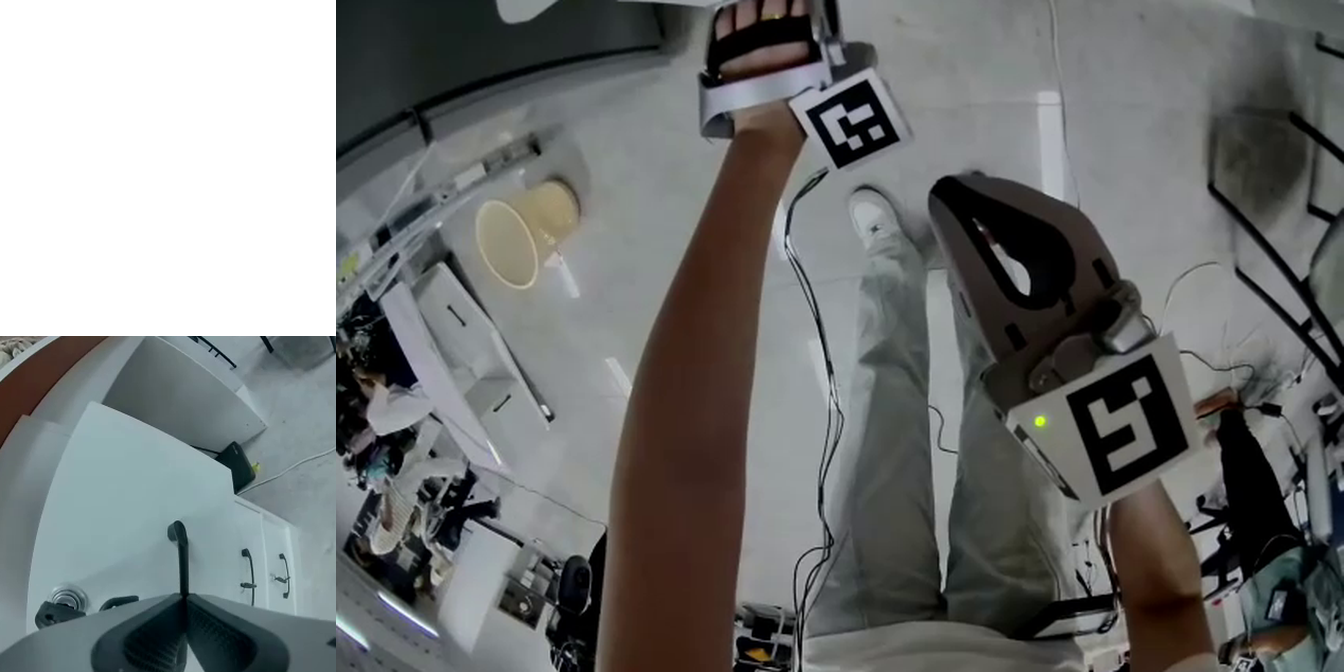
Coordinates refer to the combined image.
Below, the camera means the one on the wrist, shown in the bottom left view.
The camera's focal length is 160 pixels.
Question: Estimate the distance from the camera to the spot at pixel (294, 508).
A) 44.9 centimeters
B) 75.3 centimeters
Answer: A

Question: Along the viewing direction, how far away is the spot at pixel (248, 374)?
A) 120.1 centimeters
B) 60.5 centimeters
C) 85.3 centimeters
D) 43.0 centimeters
Answer: C

Question: Tell me how far into the scene the spot at pixel (303, 534) sits, measured from the camera.
A) 36.9 centimeters
B) 12.2 centimeters
C) 64.1 centimeters
D) 21.2 centimeters
Answer: A

